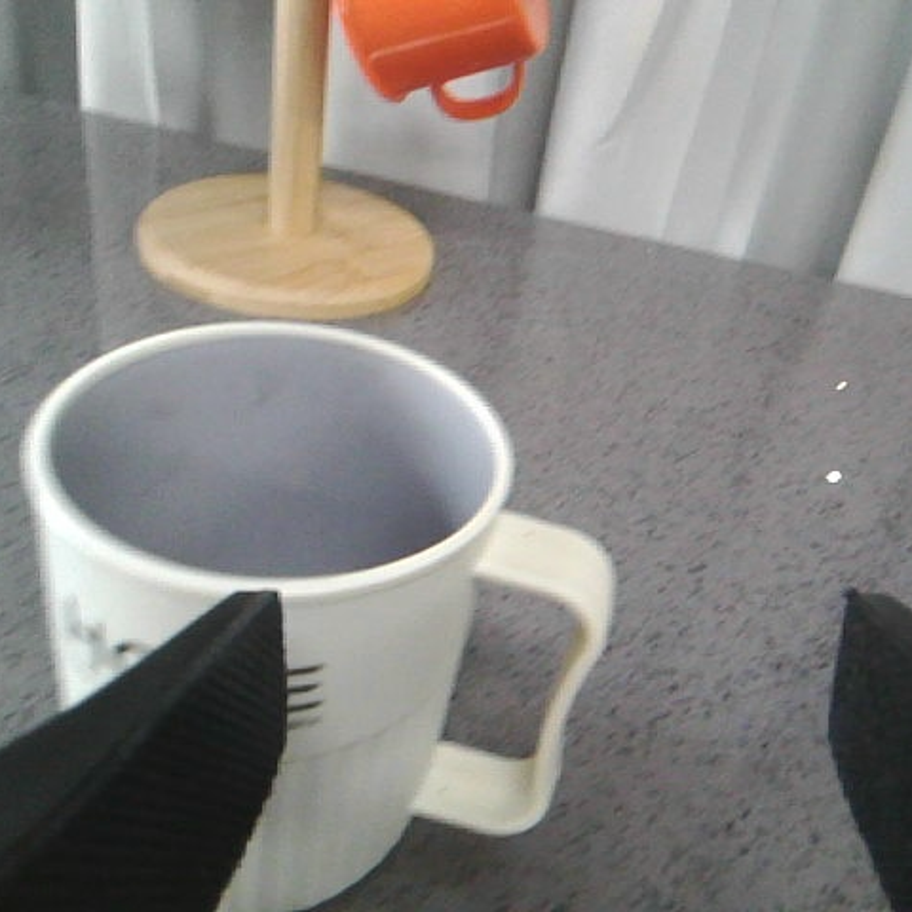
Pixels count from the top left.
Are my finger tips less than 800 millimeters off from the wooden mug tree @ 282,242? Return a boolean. true
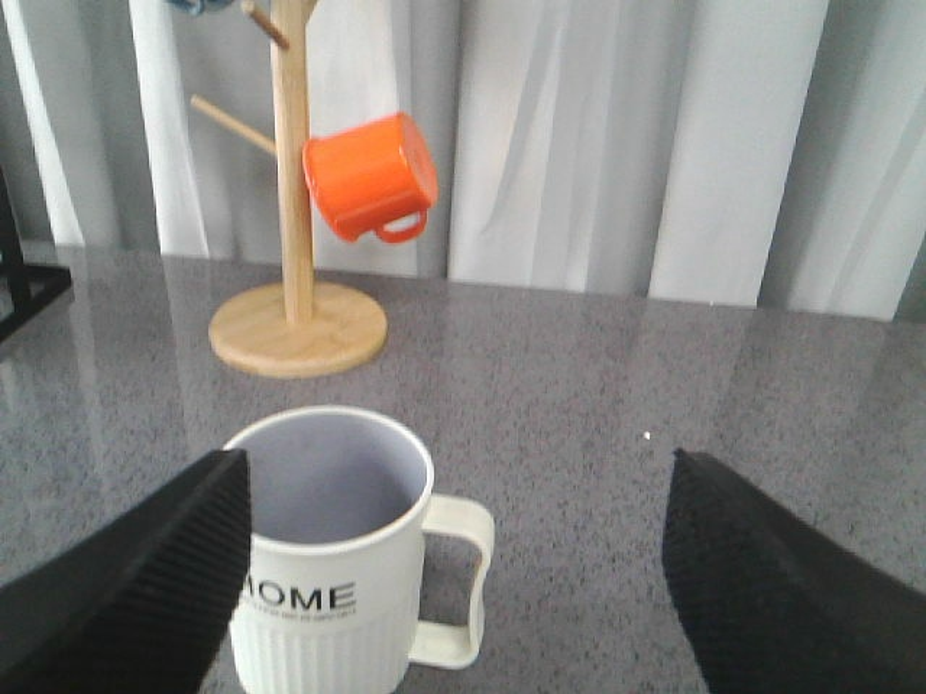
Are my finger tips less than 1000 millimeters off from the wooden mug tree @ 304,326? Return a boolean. true
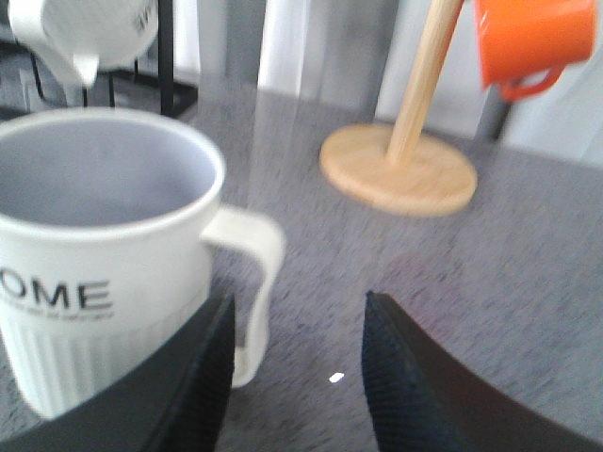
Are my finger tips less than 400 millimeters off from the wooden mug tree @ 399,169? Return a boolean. true
